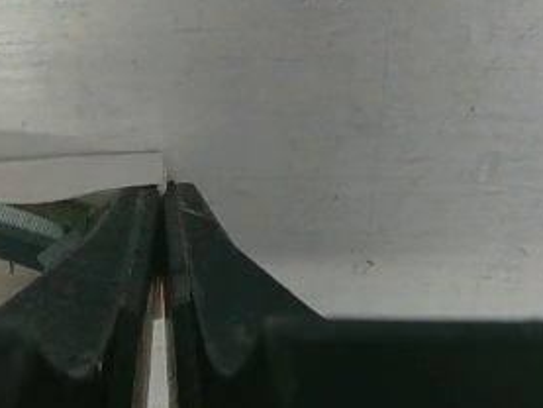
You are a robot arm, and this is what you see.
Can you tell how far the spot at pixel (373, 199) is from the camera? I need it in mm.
159 mm
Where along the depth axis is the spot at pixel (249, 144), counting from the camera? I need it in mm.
149 mm
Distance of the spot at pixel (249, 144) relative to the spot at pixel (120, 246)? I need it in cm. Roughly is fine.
5 cm
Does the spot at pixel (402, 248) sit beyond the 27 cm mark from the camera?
no
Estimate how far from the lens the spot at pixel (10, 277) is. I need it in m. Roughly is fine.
0.15 m
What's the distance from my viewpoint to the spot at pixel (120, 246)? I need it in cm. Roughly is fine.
11 cm
